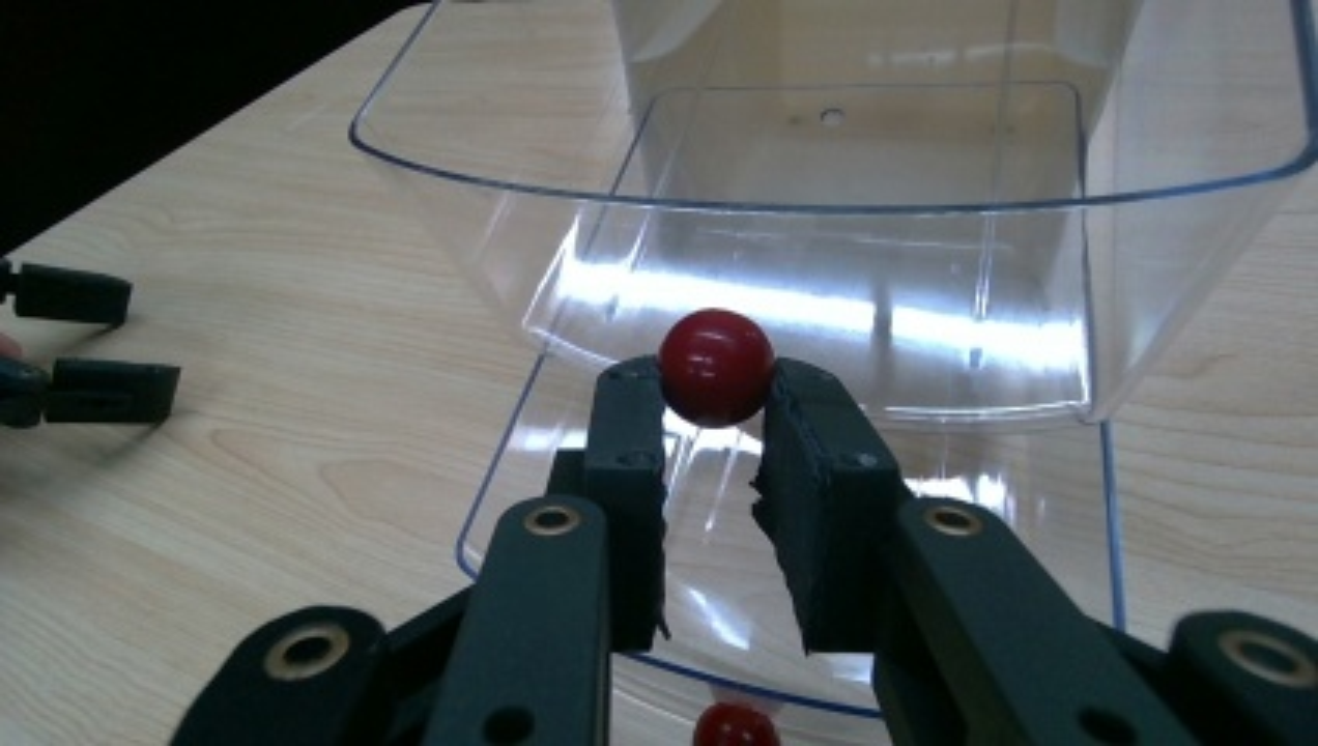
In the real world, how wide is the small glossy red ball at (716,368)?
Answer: 1.7 cm
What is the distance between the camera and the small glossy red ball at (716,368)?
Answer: 10.1 cm
